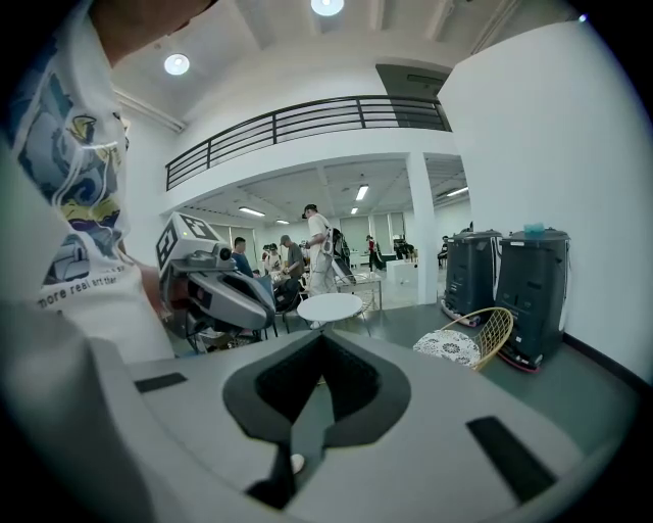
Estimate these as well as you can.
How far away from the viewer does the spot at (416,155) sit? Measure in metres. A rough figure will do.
~1.9 m

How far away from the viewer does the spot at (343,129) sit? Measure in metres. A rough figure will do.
~2.0 m

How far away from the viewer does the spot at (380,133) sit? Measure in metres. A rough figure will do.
~1.9 m

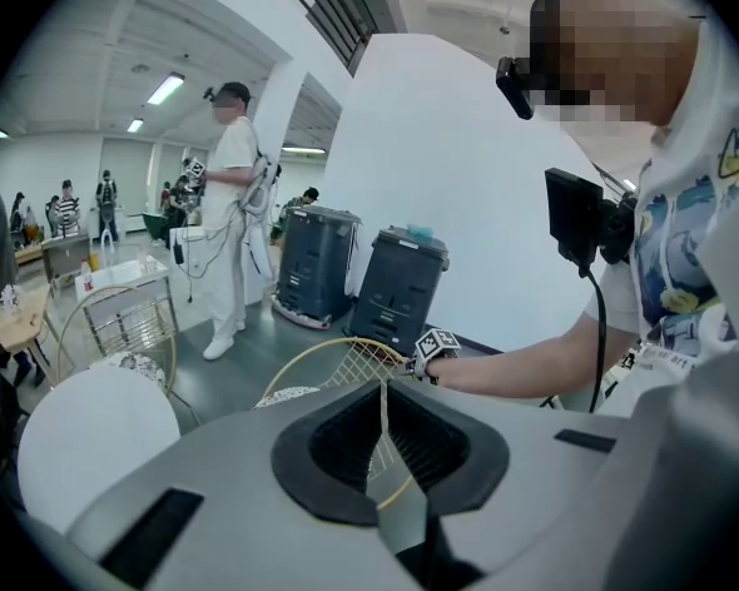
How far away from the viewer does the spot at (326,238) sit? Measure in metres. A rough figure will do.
~1.5 m

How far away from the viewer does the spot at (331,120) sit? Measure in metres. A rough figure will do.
~2.6 m

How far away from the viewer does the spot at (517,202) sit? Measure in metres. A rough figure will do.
~1.5 m

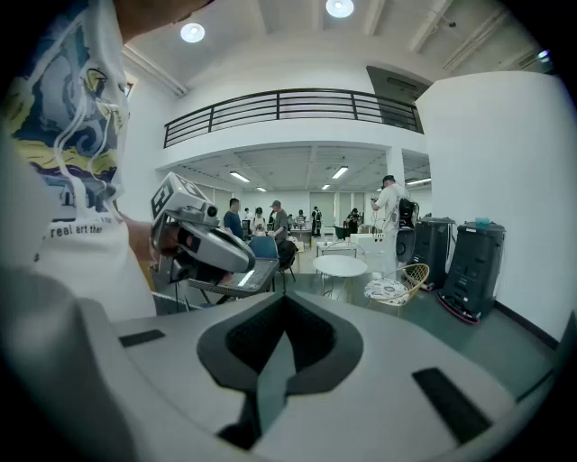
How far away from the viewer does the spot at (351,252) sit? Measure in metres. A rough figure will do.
~2.5 m

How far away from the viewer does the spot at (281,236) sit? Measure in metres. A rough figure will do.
~3.1 m

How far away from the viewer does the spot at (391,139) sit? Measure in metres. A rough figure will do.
~2.0 m

